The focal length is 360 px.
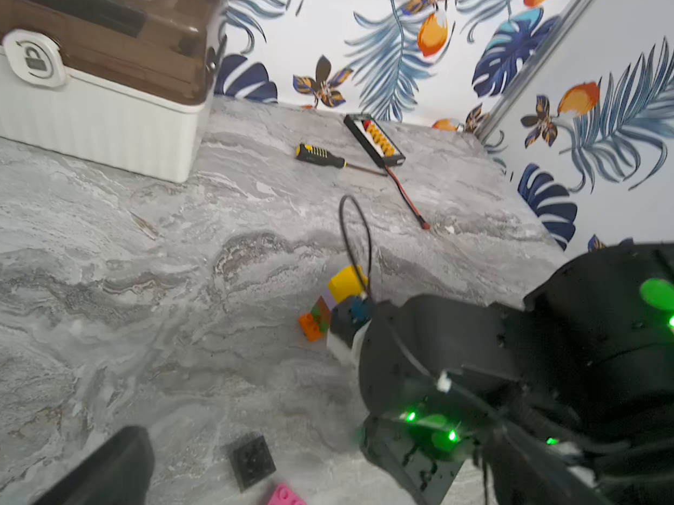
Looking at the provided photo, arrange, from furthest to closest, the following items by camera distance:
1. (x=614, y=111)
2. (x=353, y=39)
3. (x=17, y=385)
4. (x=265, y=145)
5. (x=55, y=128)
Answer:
1. (x=614, y=111)
2. (x=353, y=39)
3. (x=265, y=145)
4. (x=55, y=128)
5. (x=17, y=385)

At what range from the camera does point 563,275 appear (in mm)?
220

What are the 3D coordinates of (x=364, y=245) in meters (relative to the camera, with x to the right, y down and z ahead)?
(0.042, -0.011, 0.576)

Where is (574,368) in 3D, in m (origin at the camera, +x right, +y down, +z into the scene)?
(0.124, 0.057, 0.197)

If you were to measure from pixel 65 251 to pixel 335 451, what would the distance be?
358mm

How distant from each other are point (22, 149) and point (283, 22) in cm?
45.6

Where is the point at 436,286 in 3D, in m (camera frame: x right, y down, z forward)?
(0.155, 0.049, 0.584)

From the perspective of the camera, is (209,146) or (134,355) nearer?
(134,355)

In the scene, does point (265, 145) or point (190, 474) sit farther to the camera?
point (265, 145)

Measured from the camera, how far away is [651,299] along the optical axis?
0.598 ft

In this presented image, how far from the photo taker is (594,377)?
186 millimetres

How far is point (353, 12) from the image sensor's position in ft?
2.21

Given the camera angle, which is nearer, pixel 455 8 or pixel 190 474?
pixel 190 474

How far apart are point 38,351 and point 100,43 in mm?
294

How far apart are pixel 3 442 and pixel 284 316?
0.891 ft

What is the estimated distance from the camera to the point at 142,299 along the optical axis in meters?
0.39

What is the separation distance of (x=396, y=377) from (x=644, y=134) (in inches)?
33.56

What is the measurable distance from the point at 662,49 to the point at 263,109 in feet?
2.58

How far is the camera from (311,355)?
0.43 meters

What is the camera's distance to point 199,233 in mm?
470

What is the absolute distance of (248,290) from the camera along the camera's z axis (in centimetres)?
45.0

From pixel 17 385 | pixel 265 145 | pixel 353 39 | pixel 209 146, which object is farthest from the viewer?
pixel 353 39

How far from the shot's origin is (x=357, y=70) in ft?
2.50
